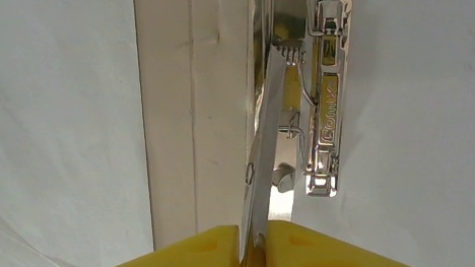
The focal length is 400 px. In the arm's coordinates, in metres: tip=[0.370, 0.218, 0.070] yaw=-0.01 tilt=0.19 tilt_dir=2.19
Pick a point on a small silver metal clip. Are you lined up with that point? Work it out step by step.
Small silver metal clip: pixel (324, 102)
Where the gripper would land: (253, 241)
Error right in the picture ≈ 0.019 m
Error up in the picture ≈ 0.019 m
Picture right, in the arm's axes = (cos(yaw), sin(yaw)) = (cos(-0.01), sin(-0.01)) = (1.000, -0.010)
Picture up, in the arm's axes = (-sin(yaw), cos(yaw)) = (0.010, 1.000)
Move = error right * picture right + error up * picture up = 0.019 * (1.000, -0.010) + 0.019 * (0.010, 1.000) = (0.019, 0.019) m
New position = tip + move = (0.370, 0.218) + (0.019, 0.019) = (0.389, 0.237) m
Distance to move = sqrt(0.019^2 + 0.019^2) = 0.027 m
Lined up (within 0.02 m)? 0.027 >= 0.02, so no
